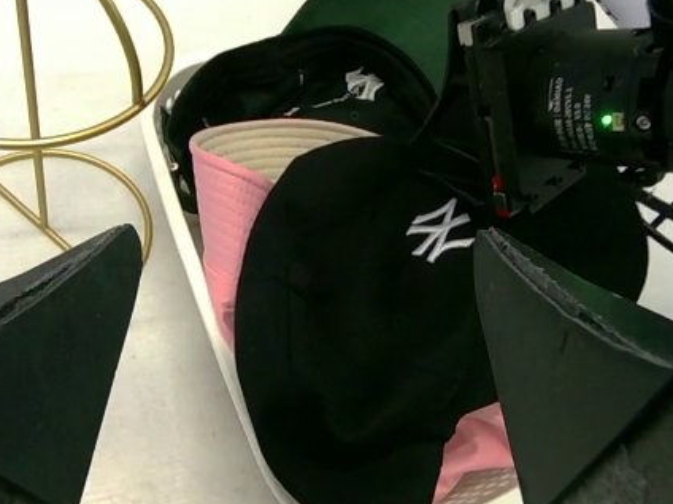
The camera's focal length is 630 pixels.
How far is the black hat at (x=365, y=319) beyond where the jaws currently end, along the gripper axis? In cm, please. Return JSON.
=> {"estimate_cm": 6.0}
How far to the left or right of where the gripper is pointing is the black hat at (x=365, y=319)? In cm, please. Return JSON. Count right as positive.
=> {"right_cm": 2.2}
